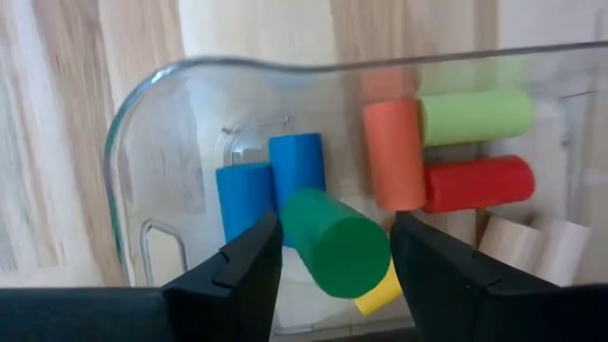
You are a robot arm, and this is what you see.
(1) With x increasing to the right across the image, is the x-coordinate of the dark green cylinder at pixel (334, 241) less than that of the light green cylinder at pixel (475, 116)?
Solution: yes
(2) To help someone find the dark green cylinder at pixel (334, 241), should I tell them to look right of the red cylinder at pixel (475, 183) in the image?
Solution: no
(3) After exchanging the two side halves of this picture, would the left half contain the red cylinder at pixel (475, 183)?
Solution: yes
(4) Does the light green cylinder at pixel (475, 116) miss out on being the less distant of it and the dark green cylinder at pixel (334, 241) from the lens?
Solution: yes
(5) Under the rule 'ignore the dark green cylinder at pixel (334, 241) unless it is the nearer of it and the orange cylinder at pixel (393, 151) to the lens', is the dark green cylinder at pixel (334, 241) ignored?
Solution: no
